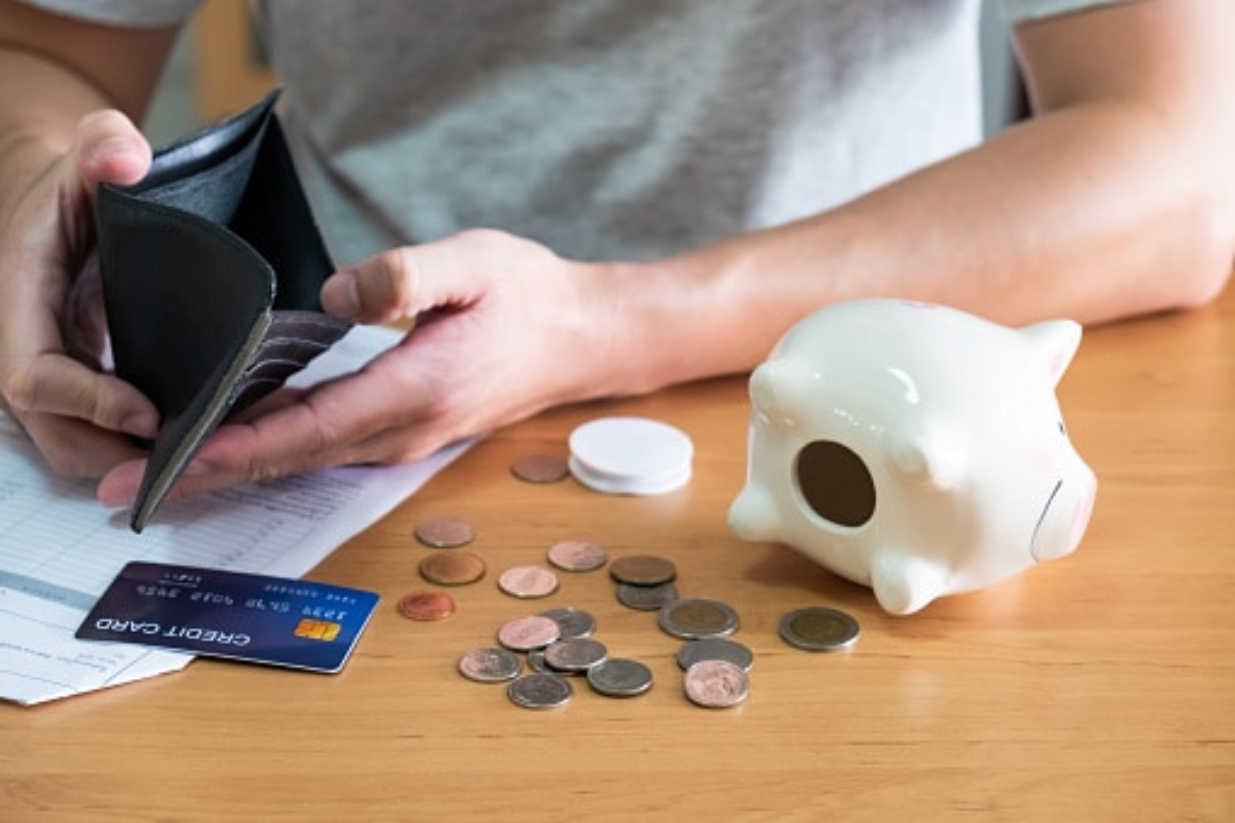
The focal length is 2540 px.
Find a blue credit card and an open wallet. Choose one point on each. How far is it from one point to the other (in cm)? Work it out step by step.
Blue credit card: pixel (231, 615), depth: about 77.6 cm
Open wallet: pixel (212, 282), depth: about 78.3 cm
Difference across the image: about 10.2 cm
Depth difference = 78.3 - 77.6 = 0.7 cm
Distance = sqrt(difference across the image^2 + depth difference^2) = sqrt(10.2^2 + 0.7^2) = 10.2 cm
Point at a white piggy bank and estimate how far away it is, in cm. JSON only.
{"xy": [913, 450], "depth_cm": 75.1}
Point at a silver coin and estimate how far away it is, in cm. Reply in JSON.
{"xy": [697, 617], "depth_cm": 78.7}
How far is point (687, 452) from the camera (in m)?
0.886
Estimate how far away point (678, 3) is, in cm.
109.4
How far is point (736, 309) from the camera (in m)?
0.935
